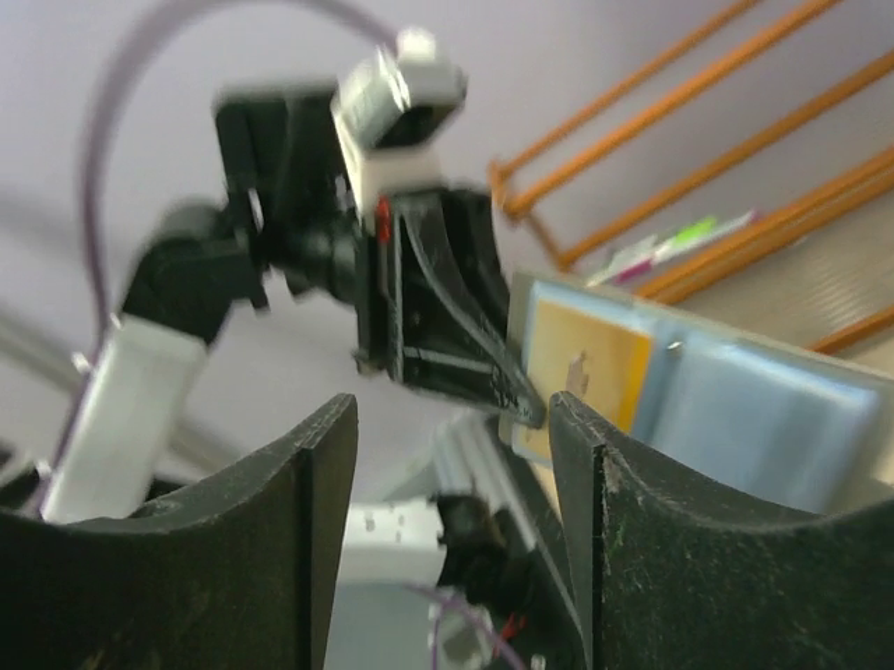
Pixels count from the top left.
**Question:** you're the gripper. is the yellow card located at (594,366) less than 7 centimetres from your fingertips? (yes/no)
**Answer:** no

**Question:** Does the holder located at (755,405) lie on the left-hand or right-hand side of the gripper? Reply in plain English.
**Answer:** For the holder located at (755,405), it's right.

**Question:** Give me the depth of the holder located at (755,405). Reply in plain English.
**Answer:** Somewhere near 20.1 centimetres.

